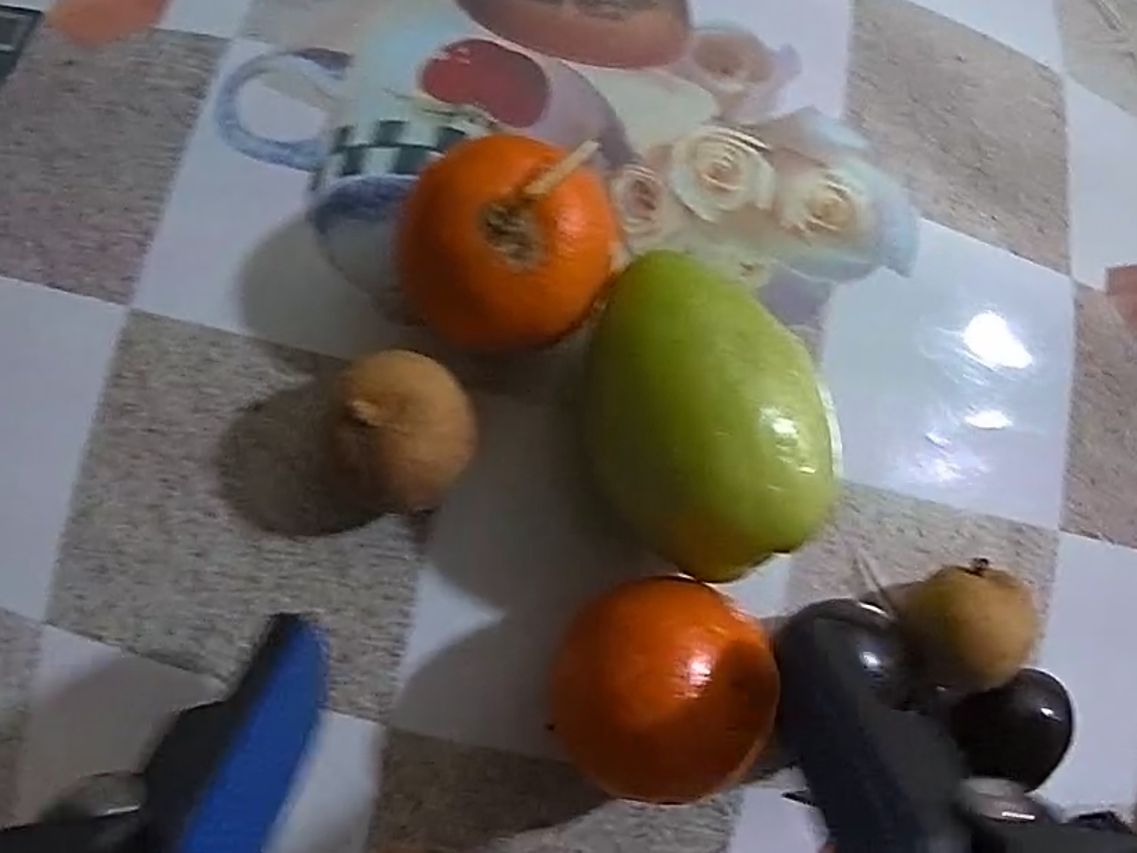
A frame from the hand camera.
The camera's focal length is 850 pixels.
Is the orange at pixel (x=662, y=681) down or up from the green fruit at pixel (x=707, y=419), going by the image?

Down

Is the green fruit at pixel (x=707, y=419) less broad than 2 cm? (Y/N)

N

